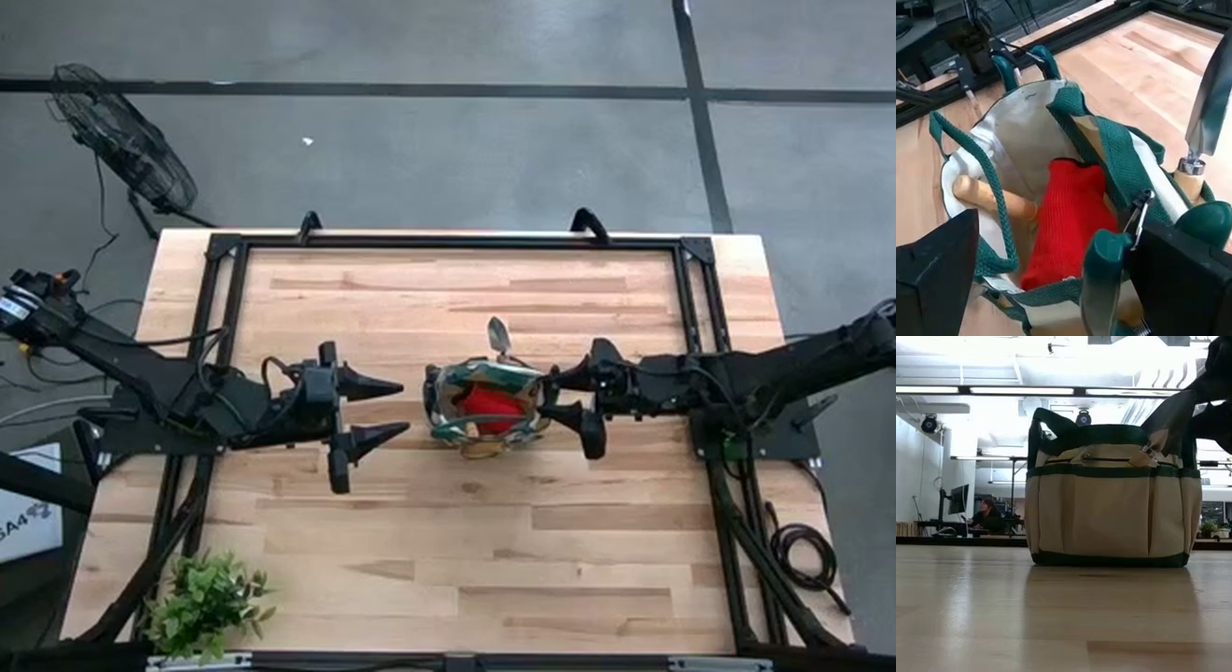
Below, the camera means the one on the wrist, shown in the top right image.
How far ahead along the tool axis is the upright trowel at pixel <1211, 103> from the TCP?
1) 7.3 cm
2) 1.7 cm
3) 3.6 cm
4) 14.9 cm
1
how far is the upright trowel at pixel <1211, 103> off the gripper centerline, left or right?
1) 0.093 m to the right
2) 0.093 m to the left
1
